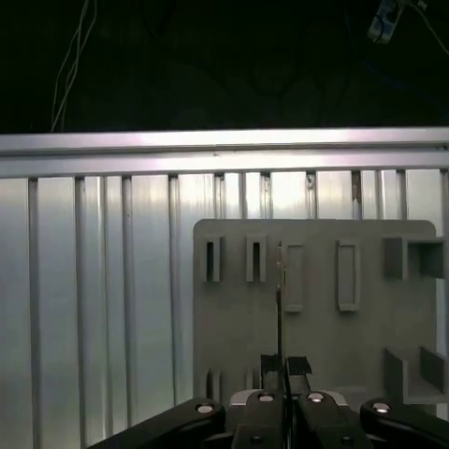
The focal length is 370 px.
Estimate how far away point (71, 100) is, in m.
1.135
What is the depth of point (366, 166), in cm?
32.5
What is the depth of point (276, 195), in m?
0.321
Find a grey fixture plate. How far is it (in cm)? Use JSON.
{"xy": [359, 296], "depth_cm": 31.3}
